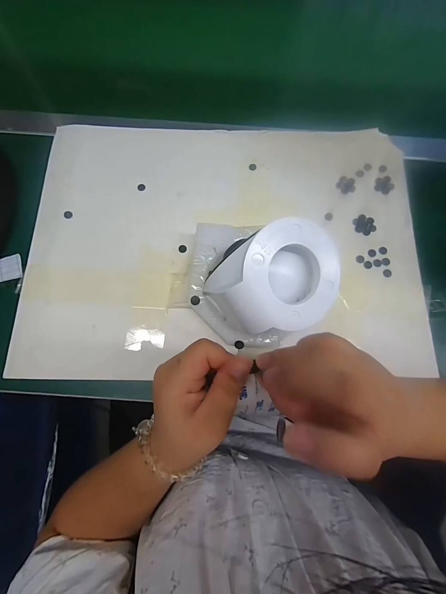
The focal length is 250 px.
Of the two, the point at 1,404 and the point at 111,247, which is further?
the point at 1,404

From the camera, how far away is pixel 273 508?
22.8cm

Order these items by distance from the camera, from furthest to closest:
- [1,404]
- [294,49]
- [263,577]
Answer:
[294,49], [1,404], [263,577]

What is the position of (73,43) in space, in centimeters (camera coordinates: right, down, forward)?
(-45.4, -77.2, 77.3)

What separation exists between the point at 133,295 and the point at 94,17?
99.1 cm

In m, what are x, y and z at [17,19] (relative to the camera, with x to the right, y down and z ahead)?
(-0.537, -0.726, 0.665)

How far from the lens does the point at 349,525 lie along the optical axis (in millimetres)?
209

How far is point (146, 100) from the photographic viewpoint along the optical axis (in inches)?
38.04

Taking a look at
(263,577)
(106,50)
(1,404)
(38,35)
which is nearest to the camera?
(263,577)

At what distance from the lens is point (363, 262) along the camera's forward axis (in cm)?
32.6

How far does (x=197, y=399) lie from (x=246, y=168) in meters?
0.31

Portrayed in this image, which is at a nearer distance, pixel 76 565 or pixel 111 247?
pixel 76 565

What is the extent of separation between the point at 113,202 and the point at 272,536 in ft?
1.32

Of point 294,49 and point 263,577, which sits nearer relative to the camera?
point 263,577

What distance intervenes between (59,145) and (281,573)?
1.734 feet

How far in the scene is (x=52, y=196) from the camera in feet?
1.11

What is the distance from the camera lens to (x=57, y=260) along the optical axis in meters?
0.32

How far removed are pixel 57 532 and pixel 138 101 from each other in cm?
120.4

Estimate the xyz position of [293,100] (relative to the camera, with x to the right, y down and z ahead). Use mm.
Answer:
(287, -794, 1028)

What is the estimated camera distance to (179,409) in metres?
0.17

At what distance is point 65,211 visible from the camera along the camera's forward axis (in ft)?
1.10

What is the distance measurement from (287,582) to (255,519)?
4.3 centimetres

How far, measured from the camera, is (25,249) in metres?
0.33
